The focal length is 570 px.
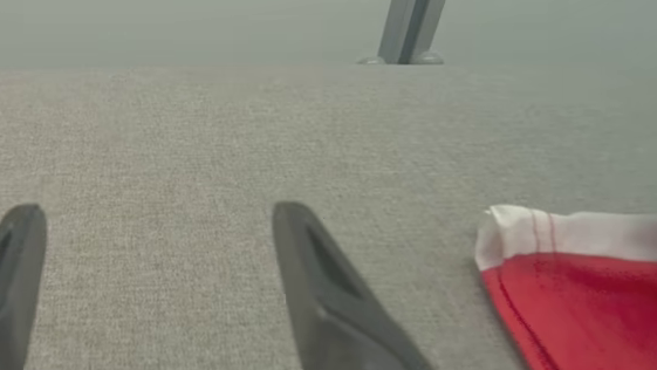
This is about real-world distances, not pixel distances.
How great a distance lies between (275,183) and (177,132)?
62 mm

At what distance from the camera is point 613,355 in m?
0.195

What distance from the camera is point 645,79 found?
1.387 feet

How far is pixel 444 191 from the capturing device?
0.267 m

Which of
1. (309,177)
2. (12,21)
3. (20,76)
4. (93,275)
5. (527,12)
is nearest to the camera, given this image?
(93,275)

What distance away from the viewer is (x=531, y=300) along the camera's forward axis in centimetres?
20.5

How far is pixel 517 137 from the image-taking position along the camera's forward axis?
0.320 meters

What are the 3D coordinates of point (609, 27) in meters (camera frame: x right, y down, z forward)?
(0.326, -0.188, 0.783)

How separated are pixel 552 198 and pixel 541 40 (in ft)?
1.803

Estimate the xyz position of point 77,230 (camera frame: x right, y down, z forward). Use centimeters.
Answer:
(-9.4, 1.8, 20.5)

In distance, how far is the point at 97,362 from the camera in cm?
16.2

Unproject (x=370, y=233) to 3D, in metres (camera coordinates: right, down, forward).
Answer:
(0.015, 0.019, 0.234)

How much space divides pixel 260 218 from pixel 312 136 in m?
0.076

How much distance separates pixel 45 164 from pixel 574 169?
24.3 centimetres

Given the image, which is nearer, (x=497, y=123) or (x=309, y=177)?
(x=309, y=177)

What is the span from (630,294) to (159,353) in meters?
0.151

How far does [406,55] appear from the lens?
741 millimetres

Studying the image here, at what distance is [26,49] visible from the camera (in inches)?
22.82

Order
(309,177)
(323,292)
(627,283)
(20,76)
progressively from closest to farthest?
(323,292) → (627,283) → (309,177) → (20,76)

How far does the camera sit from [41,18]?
0.565 meters

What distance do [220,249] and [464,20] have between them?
0.592 m

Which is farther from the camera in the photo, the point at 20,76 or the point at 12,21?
the point at 12,21
